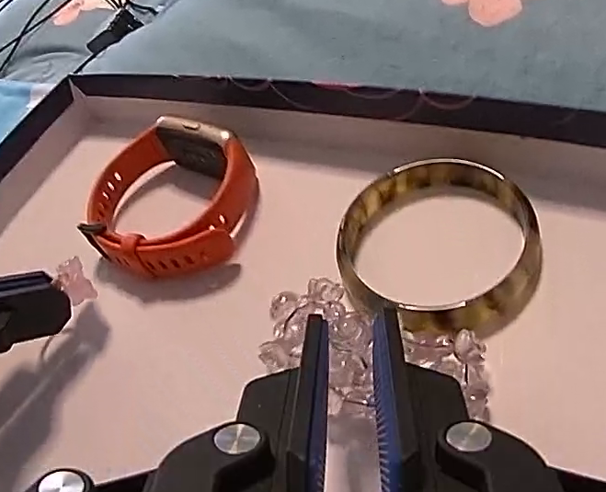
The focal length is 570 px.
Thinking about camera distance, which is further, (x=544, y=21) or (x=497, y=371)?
(x=544, y=21)

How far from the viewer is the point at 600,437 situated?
0.401 ft

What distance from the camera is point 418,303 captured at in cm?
16.2

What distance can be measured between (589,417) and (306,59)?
13.00 inches

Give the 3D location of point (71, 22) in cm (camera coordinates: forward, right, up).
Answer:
(67.0, -31.7, 29.0)

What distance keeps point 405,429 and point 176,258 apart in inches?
4.71

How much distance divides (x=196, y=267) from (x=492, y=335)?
99mm

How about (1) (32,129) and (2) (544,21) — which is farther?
(2) (544,21)

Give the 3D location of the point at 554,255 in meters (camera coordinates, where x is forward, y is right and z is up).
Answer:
(0.158, 0.075, -0.004)

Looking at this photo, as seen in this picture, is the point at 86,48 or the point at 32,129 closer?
the point at 32,129

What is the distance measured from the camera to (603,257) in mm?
152

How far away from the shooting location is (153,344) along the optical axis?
182 mm

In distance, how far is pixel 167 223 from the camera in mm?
216

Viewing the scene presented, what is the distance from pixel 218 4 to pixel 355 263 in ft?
1.163

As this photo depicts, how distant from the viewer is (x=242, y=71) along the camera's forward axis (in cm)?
41.3

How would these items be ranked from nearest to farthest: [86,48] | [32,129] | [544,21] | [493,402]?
1. [493,402]
2. [32,129]
3. [544,21]
4. [86,48]

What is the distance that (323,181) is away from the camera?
0.205 m

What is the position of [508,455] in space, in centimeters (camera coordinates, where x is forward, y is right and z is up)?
(7.5, 2.9, -3.2)

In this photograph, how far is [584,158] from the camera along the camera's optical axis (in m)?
0.158

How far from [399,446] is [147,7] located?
26.27 inches

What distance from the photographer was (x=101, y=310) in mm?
198

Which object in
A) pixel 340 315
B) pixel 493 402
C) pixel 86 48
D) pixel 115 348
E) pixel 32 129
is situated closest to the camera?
pixel 493 402
